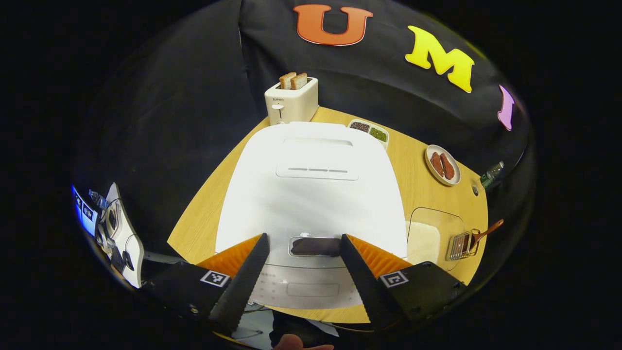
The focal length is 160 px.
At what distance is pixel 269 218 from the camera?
0.152 metres

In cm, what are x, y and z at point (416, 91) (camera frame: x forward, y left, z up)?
(42.3, -42.6, 39.3)

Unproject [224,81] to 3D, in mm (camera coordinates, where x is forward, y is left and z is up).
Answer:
(475, 380, 476)

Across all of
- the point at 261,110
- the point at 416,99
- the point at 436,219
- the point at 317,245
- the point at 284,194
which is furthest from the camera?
the point at 261,110

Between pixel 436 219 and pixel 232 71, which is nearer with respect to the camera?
pixel 436 219

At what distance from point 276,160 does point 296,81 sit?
0.333 m

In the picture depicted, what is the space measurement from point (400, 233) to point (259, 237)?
0.487ft

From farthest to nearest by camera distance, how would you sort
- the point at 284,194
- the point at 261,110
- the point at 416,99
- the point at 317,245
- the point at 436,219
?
the point at 261,110, the point at 416,99, the point at 436,219, the point at 284,194, the point at 317,245

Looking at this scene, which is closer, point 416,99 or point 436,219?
point 436,219

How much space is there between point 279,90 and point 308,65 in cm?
28.1

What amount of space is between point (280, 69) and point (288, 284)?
789 mm

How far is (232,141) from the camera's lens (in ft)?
2.399

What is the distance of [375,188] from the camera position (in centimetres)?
17.5

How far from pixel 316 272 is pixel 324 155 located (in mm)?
158

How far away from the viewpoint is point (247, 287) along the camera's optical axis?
0.073m

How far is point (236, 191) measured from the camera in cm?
16.6

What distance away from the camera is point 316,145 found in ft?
0.697

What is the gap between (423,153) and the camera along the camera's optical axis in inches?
18.46

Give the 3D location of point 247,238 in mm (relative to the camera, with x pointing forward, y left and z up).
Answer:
(138, 65, -71)

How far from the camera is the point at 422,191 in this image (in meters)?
0.374

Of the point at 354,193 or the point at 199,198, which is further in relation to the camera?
the point at 199,198

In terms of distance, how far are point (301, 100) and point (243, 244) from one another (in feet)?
1.309

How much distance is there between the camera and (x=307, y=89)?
37.8cm
